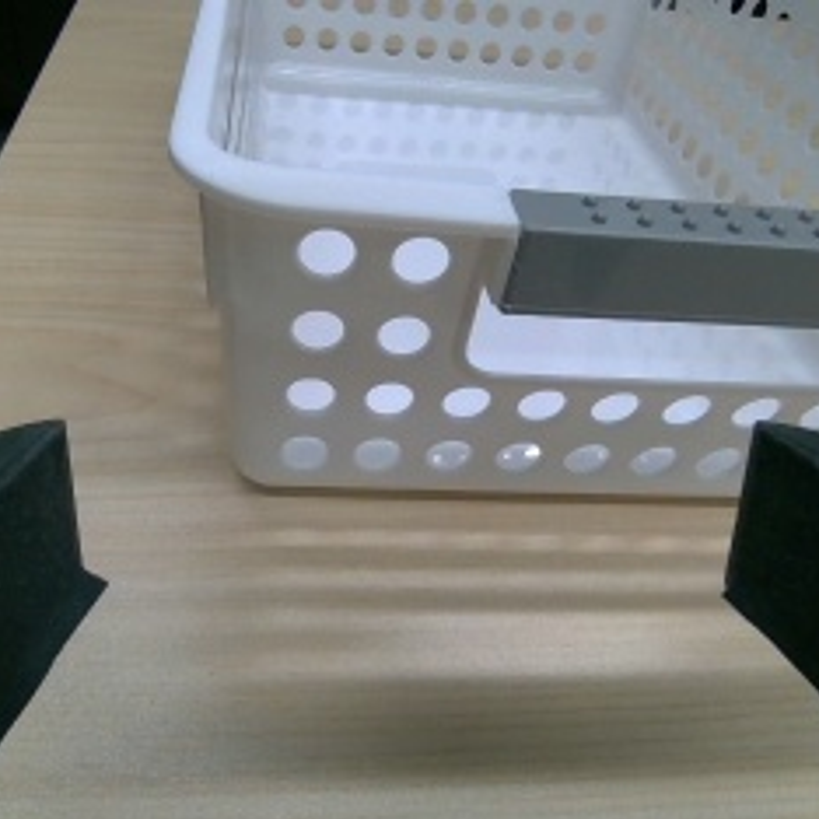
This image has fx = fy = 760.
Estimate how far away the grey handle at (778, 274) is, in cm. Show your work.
Physical span ~ 1.6 cm
Opposite edges: (775, 324), (783, 209)
Apparent span = sqrt((783 - 775)**2 + (324 - 209)**2) = 115 px
Distance = focal length * physical span / apparent span = 760 * 1.6 / 115 = 10.6 cm
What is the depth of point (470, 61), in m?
0.325
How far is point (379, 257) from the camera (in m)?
0.112
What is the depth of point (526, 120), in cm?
31.3
